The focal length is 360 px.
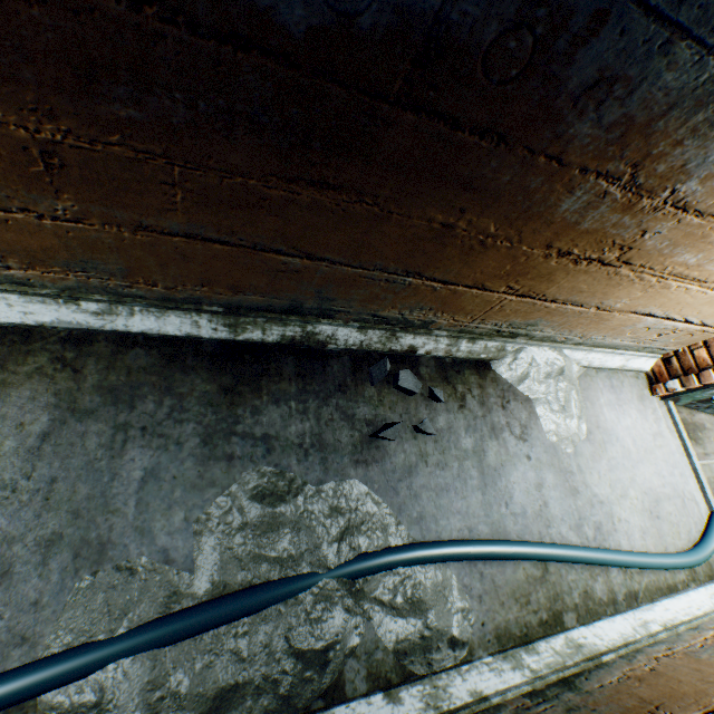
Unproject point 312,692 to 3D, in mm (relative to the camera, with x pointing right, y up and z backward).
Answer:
(-169, -1287, -1370)

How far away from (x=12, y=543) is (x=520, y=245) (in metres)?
2.14

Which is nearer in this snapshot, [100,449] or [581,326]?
[100,449]

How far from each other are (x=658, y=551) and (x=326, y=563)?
2313 millimetres

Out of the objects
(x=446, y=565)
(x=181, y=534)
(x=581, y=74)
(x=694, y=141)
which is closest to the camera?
(x=581, y=74)

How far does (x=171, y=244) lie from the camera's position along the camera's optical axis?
4.07 ft

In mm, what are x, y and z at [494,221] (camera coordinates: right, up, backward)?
(493, 485, -1277)

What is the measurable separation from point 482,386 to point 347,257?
1375mm

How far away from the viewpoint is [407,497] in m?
1.83

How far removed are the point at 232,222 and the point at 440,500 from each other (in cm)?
164

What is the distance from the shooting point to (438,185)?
3.63 feet

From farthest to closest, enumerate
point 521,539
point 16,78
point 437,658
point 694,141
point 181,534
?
point 521,539
point 437,658
point 181,534
point 694,141
point 16,78

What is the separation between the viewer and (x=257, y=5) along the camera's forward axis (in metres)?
0.67

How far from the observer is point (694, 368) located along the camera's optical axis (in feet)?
8.97

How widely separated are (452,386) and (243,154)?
5.59 ft

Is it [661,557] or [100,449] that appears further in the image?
[661,557]

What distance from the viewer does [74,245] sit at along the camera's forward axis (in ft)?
3.95

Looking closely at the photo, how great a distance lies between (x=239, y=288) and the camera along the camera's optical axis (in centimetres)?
152

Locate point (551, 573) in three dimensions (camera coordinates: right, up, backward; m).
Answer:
(1.08, -1.20, -1.98)

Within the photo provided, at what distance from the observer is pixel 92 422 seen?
1445 millimetres

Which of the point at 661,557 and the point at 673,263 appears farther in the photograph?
the point at 661,557

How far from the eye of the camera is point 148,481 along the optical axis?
4.74 feet

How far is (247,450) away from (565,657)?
181 cm
